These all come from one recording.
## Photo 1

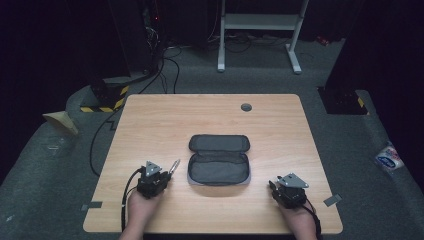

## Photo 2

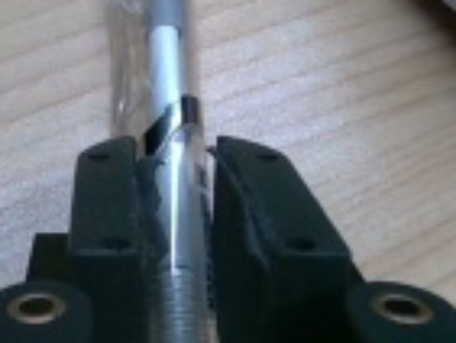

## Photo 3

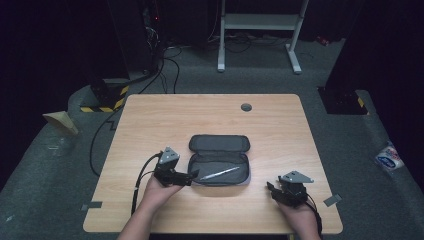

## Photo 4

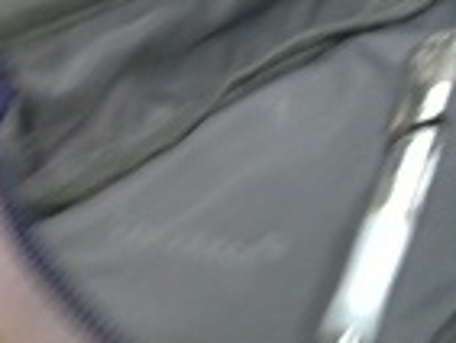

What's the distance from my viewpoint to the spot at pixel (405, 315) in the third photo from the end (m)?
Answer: It's roughly 0.075 m from the lens.
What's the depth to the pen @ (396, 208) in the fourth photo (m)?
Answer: Around 0.194 m.
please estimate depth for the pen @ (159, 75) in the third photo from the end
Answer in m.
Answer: Roughly 0.104 m.
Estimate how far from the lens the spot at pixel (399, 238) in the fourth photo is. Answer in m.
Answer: 0.190 m or so.
